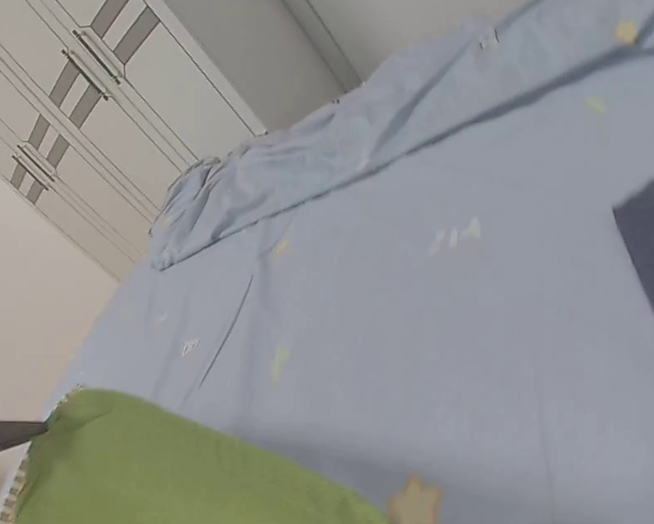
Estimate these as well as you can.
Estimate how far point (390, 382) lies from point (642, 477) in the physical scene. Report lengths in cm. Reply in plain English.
approx 18.3 centimetres
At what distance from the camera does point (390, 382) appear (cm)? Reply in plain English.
Its depth is about 29.5 centimetres.
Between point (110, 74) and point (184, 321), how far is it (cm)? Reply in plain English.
My estimate is 115.3 centimetres.
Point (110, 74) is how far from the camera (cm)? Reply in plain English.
142.1 centimetres, roughly.
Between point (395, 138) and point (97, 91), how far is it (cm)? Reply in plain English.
I get 134.0 centimetres.
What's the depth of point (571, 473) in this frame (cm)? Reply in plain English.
It's 16.5 centimetres away.
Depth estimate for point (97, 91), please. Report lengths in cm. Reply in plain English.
The camera is 149.1 centimetres from point (97, 91).
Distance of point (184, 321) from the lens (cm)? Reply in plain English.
68.3 centimetres.
